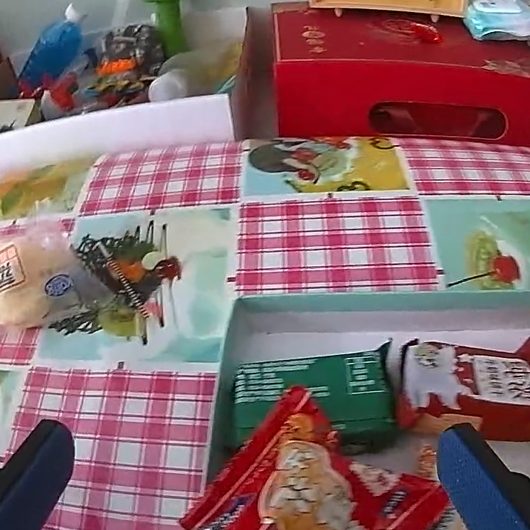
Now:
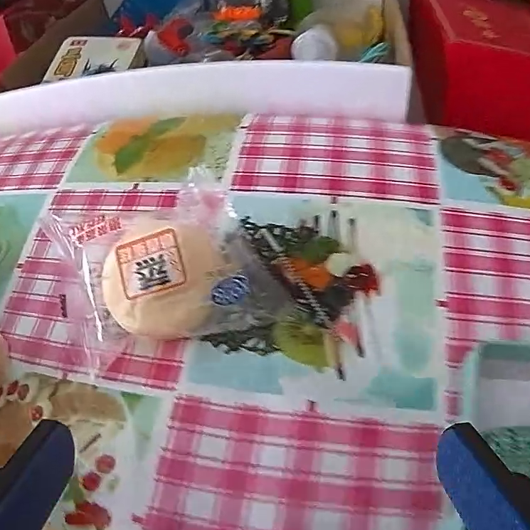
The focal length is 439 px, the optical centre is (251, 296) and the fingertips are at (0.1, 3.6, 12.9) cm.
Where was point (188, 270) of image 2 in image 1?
[26, 272]
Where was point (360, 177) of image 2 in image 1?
[176, 191]
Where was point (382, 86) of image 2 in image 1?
[208, 114]
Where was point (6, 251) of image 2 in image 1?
out of view
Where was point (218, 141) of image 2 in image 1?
[75, 179]
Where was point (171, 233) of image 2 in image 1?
[13, 247]
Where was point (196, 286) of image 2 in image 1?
[33, 283]
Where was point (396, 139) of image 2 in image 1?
[213, 155]
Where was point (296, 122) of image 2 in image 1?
[136, 155]
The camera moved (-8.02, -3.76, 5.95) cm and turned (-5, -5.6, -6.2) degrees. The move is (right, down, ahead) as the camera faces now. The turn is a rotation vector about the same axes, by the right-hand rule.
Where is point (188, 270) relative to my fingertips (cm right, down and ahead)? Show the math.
Match in image 1: (26, 272)
Lens distortion: too large to triangulate
Depth by eye: about 18.6 cm
Right of the camera = (x - centre x) * depth / focal length = (188 - 251) * 18.6 / 439 = -2.7 cm
Down from the camera = (y - centre y) * depth / focal length = (270 - 296) * 18.6 / 439 = -1.1 cm
Offset = (right, down, depth) - fingertips = (-2.7, -1.1, 18.6) - (0.1, 3.6, 12.9) = (-2.8, -4.7, 5.7) cm
Between the fingers? no
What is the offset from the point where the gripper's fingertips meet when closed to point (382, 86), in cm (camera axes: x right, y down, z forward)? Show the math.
Match in image 1: (208, 114)
Lens distortion: too large to triangulate
Depth by eye: about 28.2 cm
Right of the camera: about 9.5 cm
Down from the camera: about -15.2 cm
Offset = (right, down, depth) - fingertips = (9.5, -15.2, 28.2) - (0.1, 3.6, 12.9) = (9.4, -18.8, 15.3) cm
Between the fingers? no
